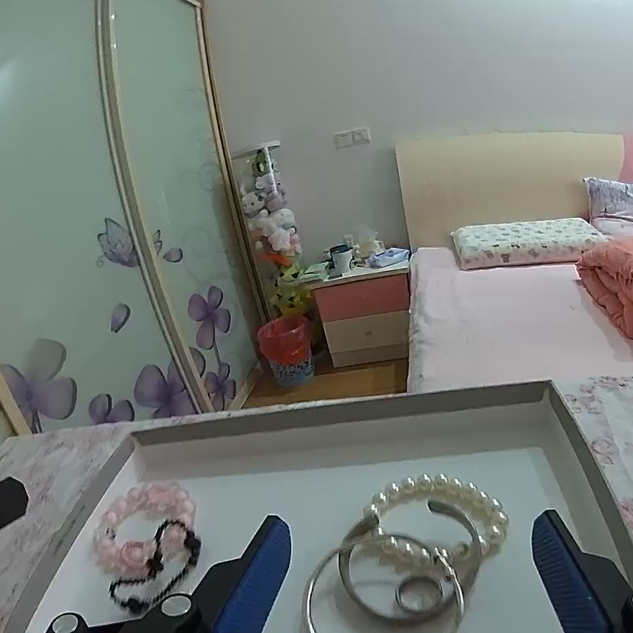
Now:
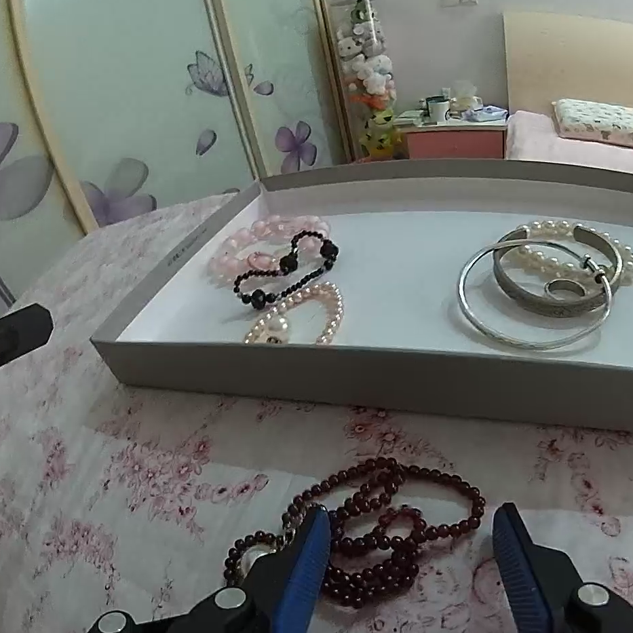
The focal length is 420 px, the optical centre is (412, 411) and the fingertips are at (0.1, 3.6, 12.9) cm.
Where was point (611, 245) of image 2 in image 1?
[470, 512]
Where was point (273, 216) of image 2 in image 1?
[147, 479]
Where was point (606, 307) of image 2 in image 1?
[460, 609]
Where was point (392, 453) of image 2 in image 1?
out of view
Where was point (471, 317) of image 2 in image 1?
out of view
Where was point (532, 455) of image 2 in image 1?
out of view
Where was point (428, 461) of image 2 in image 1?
out of view
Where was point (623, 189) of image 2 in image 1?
[497, 404]
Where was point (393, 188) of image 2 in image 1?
[256, 445]
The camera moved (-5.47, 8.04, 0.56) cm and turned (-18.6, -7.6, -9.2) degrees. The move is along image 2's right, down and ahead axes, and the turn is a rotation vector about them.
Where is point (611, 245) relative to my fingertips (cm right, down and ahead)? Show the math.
In image 1: (470, 512)
Lens distortion: too large to triangulate
Estimated depth ≈ 19.2 cm
Right of the camera ≈ 10.6 cm
Down from the camera ≈ -8.8 cm
Offset = (right, down, depth) − fingertips = (10.6, -8.8, 19.2) − (0.1, 3.6, 12.9) = (10.5, -12.4, 6.3) cm
Would the fingertips close on that exact spot? no
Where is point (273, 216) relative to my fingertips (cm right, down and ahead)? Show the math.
In image 1: (147, 479)
Lens distortion: too large to triangulate
Estimated depth ≈ 27.5 cm
Right of the camera ≈ -10.3 cm
Down from the camera ≈ -14.5 cm
Offset = (right, down, depth) − fingertips = (-10.3, -14.5, 27.5) − (0.1, 3.6, 12.9) = (-10.4, -18.1, 14.6) cm
Would the fingertips close on that exact spot? no
